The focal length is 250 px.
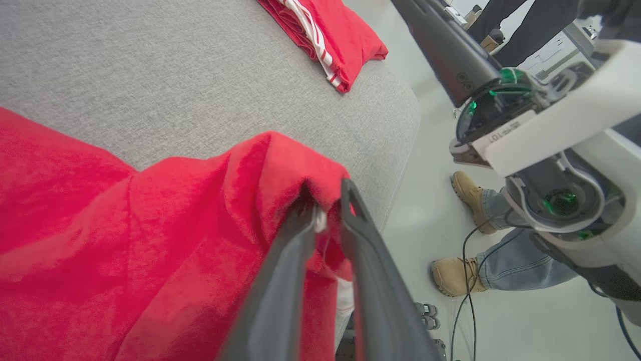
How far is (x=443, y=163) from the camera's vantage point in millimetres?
1192

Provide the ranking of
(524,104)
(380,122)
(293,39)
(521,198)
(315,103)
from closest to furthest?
(524,104)
(521,198)
(315,103)
(293,39)
(380,122)

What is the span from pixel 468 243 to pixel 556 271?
371 mm

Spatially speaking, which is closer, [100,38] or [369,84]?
[100,38]

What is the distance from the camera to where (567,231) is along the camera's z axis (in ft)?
0.429

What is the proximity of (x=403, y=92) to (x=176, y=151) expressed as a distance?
1.287 feet

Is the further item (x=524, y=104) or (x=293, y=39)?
(x=293, y=39)

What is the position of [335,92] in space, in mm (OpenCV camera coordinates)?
(19, -102, 310)

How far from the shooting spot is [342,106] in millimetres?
307

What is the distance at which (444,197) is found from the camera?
1.058 meters

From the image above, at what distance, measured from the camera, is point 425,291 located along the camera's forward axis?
0.734m

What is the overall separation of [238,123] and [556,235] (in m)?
0.232

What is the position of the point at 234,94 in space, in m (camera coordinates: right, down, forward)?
(-0.076, -0.069, 0.214)

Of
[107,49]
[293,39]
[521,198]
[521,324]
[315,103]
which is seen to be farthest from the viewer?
[521,324]

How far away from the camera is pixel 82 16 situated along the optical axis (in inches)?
6.69

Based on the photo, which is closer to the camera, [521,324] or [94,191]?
[94,191]

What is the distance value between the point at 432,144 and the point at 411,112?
34.67 inches

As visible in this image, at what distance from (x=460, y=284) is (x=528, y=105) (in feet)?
2.729

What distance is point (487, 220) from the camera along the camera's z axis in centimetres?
102.2

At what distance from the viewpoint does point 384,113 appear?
362mm

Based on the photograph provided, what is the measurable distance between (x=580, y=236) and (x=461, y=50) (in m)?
0.124

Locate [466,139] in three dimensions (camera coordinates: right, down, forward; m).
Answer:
(0.082, -0.019, 0.136)

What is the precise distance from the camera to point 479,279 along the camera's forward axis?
0.784 meters
